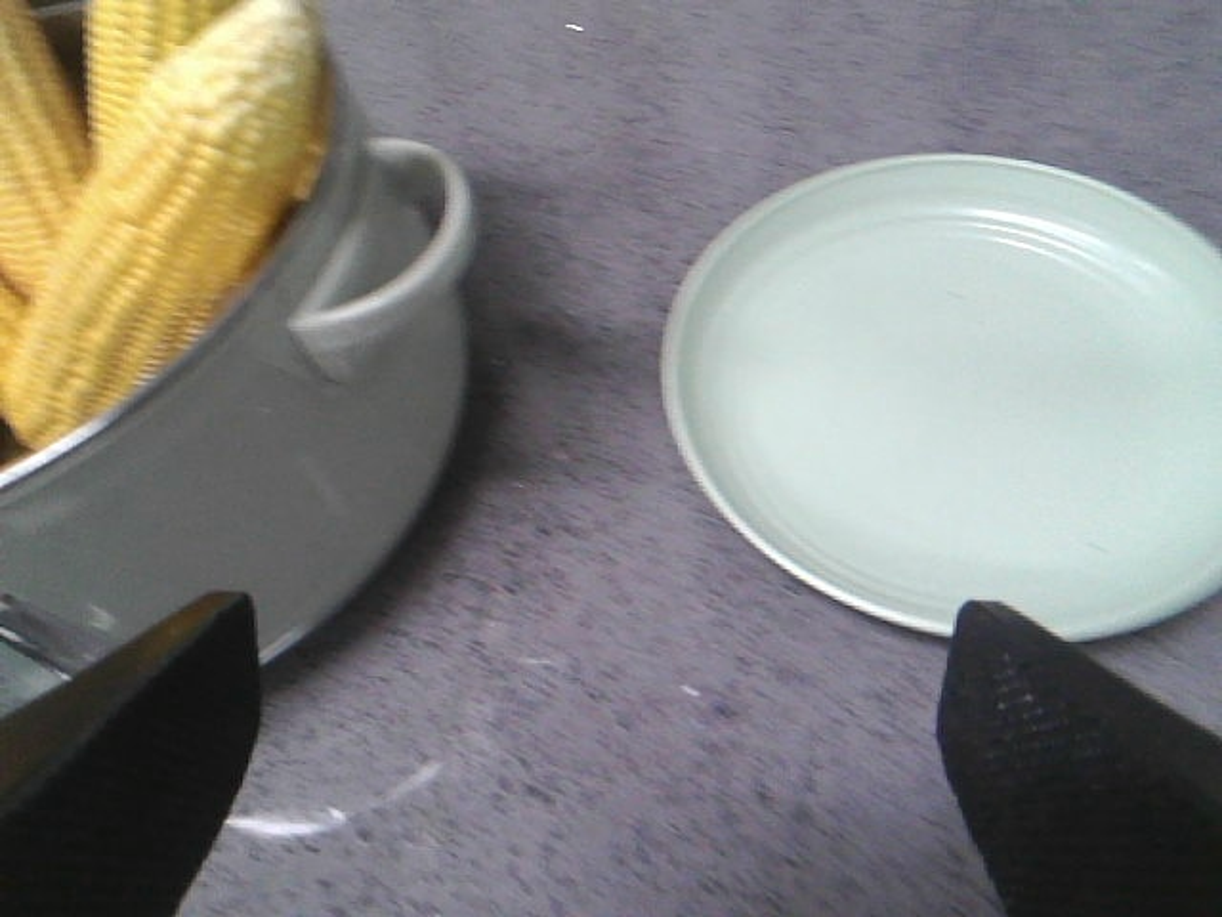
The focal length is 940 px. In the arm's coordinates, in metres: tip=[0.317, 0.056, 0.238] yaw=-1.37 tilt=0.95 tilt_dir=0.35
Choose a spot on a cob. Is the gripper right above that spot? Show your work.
Cob: at (184, 201)
Going straight down, the gripper lands at: (727, 867)
Gap right in the picture ≈ -0.113 m
Gap up in the picture ≈ 0.131 m
Picture right, in the arm's axes = (cos(yaw), sin(yaw)) = (cos(-1.37), sin(-1.37)) = (0.199, -0.980)
Picture up, in the arm's axes = (-sin(yaw), cos(yaw)) = (0.980, 0.199)
Move = gap right · picture right + gap up · picture up = -0.113 · (0.199, -0.980) + 0.131 · (0.980, 0.199) = (0.106, 0.137) m
New position = tip + move = (0.317, 0.056) + (0.106, 0.137) = (0.423, 0.193) m
Length of the move = √(0.106² + 0.137²) = 0.173 m
Lined up (within 0.02 m)? 0.173 ≥ 0.02, so no
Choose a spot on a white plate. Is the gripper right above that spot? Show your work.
White plate: at (944, 363)
Going straight down, the gripper lands at: (727, 867)
Gap right in the picture ≈ 0.089 m
Gap up in the picture ≈ 0.167 m
Picture right, in the arm's axes = (cos(yaw), sin(yaw)) = (cos(-1.37), sin(-1.37)) = (0.199, -0.980)
Picture up, in the arm's axes = (-sin(yaw), cos(yaw)) = (0.980, 0.199)
Move = gap right · picture right + gap up · picture up = 0.089 · (0.199, -0.980) + 0.167 · (0.980, 0.199) = (0.181, -0.054) m
New position = tip + move = (0.317, 0.056) + (0.181, -0.054) = (0.498, 0.002) m
Length of the move = √(0.181² + (-0.054)²) = 0.189 m
Lined up (within 0.02 m)? 0.189 ≥ 0.02, so no
